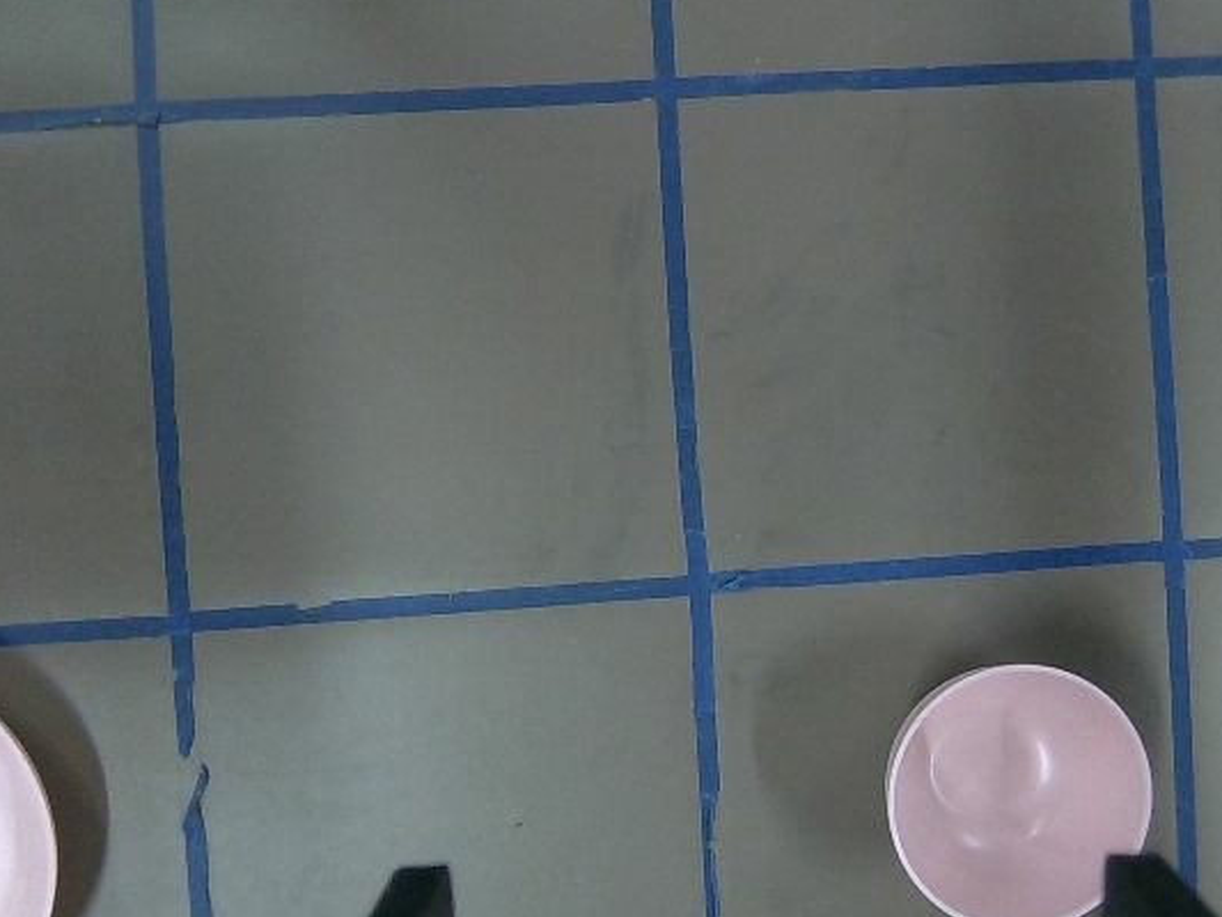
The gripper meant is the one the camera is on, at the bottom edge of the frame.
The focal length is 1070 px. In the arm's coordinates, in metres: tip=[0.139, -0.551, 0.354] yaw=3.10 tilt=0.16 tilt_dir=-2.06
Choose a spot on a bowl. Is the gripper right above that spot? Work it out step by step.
Bowl: at (1016, 771)
Going straight down, the gripper lands at: (674, 653)
Gap right in the picture ≈ 0.167 m
Gap up in the picture ≈ -0.062 m
Picture right, in the arm's axes = (cos(yaw), sin(yaw)) = (cos(3.10), sin(3.10)) = (-0.999, 0.042)
Picture up, in the arm's axes = (-sin(yaw), cos(yaw)) = (-0.042, -0.999)
Move = gap right · picture right + gap up · picture up = 0.167 · (-0.999, 0.042) + (-0.062) · (-0.042, -0.999) = (-0.164, 0.069) m
Goal = tip + move = (0.139, -0.551) + (-0.164, 0.069) = (-0.025, -0.482) m
Distance to move = √((-0.164)² + 0.069²) = 0.178 m
Lined up (within 0.02 m)? 0.178 ≥ 0.02, so no
